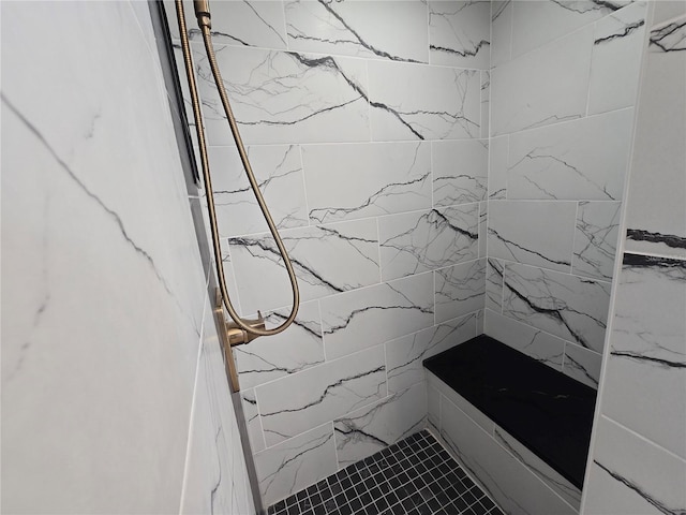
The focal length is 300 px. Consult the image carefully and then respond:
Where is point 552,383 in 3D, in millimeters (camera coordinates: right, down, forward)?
(914, 549, 1311)

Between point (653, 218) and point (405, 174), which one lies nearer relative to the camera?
point (653, 218)

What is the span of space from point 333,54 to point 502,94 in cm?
79

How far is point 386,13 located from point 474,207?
89 cm

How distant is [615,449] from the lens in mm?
545

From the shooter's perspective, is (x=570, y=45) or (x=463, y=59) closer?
(x=570, y=45)

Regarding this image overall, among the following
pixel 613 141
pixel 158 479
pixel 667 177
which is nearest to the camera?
pixel 158 479

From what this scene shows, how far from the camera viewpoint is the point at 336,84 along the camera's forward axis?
1084 millimetres

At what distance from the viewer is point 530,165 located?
1285 millimetres

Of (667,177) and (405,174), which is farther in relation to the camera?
(405,174)

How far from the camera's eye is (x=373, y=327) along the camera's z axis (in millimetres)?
1345

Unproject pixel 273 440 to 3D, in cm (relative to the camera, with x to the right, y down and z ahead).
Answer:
(-28, 75, 123)

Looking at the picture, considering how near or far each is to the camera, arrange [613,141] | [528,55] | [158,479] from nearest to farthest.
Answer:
[158,479]
[613,141]
[528,55]

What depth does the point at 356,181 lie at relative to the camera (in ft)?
3.89

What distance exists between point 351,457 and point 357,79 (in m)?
1.63

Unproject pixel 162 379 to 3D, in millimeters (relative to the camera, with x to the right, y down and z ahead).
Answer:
(-144, 97, 240)

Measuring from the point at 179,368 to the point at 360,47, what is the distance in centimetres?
121

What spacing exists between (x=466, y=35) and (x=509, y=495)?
1881 millimetres

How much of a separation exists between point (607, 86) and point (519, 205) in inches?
19.5

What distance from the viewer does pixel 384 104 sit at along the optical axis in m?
1.17

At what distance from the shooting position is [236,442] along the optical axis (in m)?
0.71

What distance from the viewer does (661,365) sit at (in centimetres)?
46

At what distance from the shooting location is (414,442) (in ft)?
5.07
